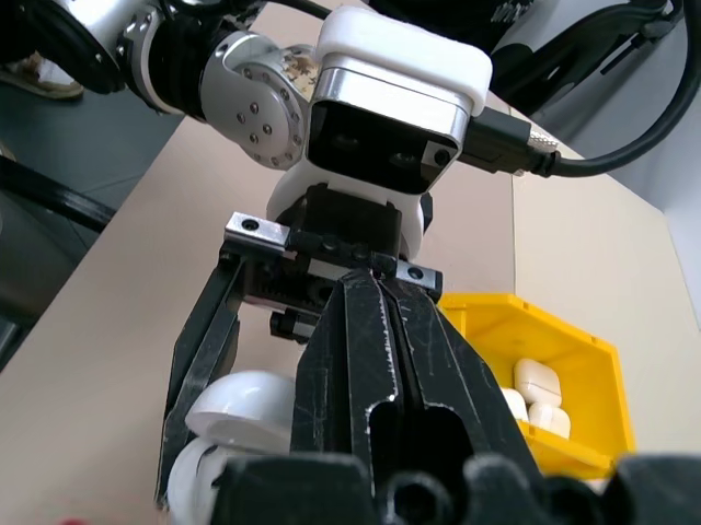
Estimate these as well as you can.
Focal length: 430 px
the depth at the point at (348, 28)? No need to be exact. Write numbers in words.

Ten centimetres

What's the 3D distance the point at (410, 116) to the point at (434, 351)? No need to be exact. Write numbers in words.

Six centimetres

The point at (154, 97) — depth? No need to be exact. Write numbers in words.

Twenty-five centimetres

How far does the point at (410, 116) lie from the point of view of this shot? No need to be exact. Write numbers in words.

Ten centimetres

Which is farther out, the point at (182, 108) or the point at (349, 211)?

The point at (182, 108)

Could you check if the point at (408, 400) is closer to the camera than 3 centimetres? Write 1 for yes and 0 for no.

0

